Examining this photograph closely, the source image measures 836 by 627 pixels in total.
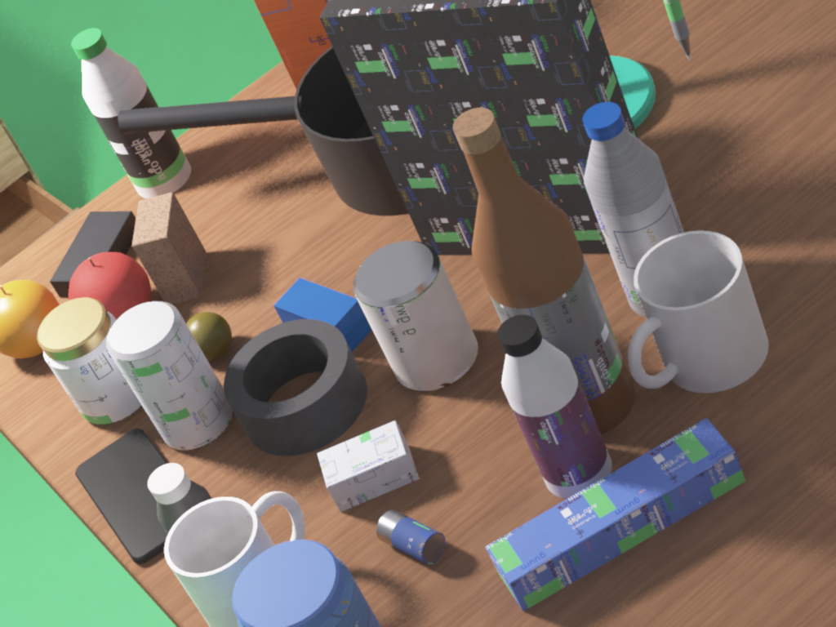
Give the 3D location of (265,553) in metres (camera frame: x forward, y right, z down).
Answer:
(1.503, -0.108, 0.171)

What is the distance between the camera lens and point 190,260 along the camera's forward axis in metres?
1.924

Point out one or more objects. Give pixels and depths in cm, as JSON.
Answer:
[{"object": "can", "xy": [415, 315], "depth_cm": 168.0}, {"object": "bottle", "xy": [626, 193], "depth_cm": 162.4}]

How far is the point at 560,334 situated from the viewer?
1571mm

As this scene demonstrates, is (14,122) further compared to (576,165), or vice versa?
(14,122)

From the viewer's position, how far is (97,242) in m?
1.999

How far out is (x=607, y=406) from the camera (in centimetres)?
163.3

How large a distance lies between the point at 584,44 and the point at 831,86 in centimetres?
30.7

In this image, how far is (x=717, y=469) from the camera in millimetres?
1548

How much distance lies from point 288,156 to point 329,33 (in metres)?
0.350

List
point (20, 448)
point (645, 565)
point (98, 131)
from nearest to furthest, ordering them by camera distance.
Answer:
point (645, 565) < point (20, 448) < point (98, 131)

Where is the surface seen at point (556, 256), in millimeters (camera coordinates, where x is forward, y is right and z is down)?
(1529, 100, -41)

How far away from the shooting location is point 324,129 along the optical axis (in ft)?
6.494

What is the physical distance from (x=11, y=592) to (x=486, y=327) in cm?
141.1

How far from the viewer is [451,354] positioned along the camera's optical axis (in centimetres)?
171.9

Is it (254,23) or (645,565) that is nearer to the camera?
(645,565)

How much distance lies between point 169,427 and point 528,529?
14.31 inches

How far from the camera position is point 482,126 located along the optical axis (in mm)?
1472
